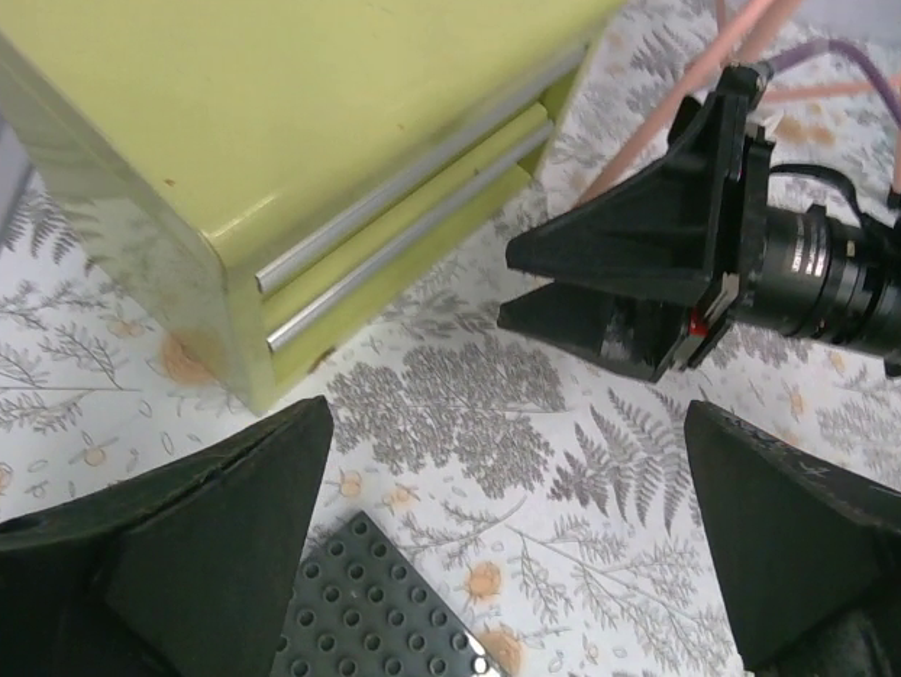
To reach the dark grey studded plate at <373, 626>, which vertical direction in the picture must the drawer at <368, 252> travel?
Down
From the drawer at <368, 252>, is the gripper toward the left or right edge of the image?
Right
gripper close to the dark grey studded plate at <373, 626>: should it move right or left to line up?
Left
